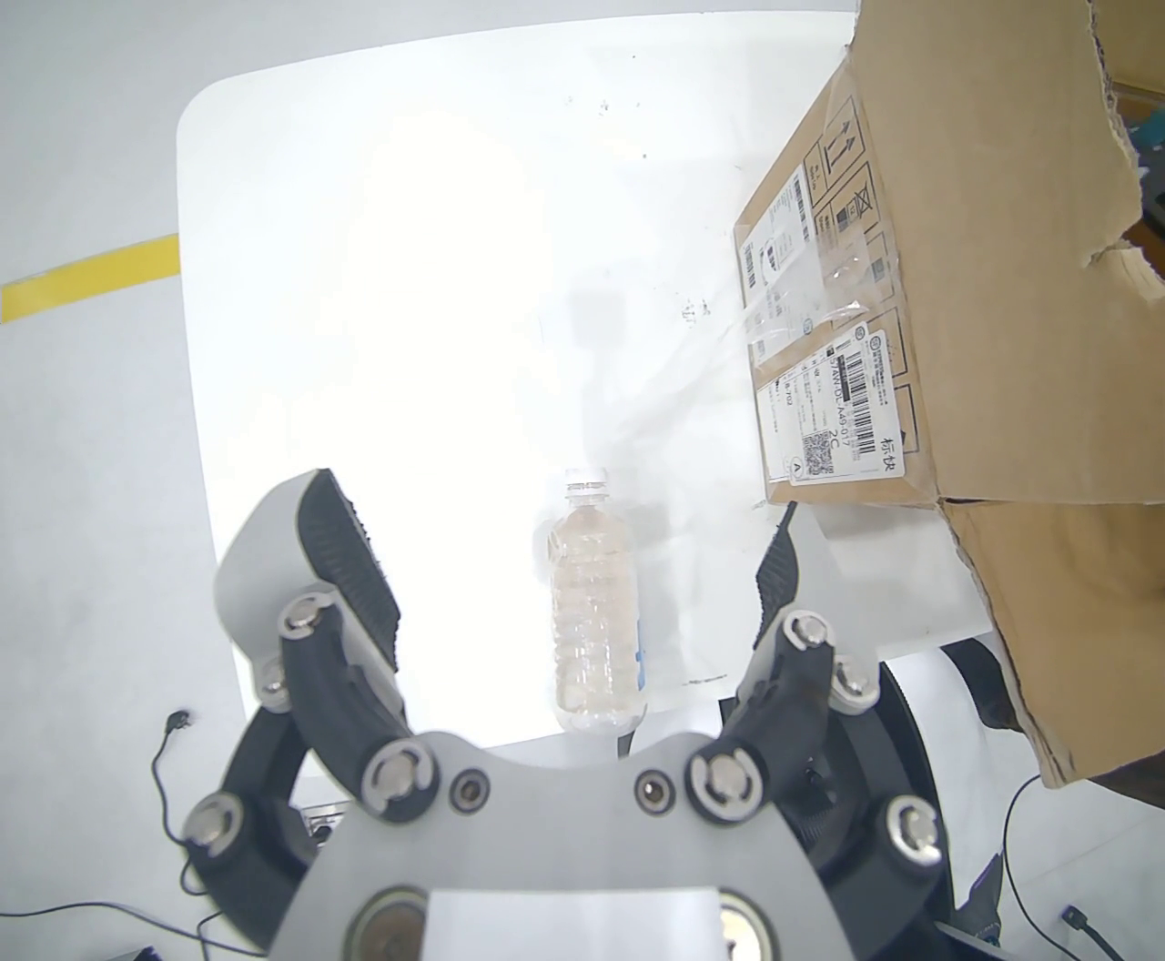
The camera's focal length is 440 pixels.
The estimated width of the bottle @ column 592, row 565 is 2 inches.
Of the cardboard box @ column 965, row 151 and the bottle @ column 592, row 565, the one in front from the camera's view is the cardboard box.
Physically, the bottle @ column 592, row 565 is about 7 inches in length.
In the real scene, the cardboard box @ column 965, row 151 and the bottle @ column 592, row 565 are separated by 10 inches, point to point.
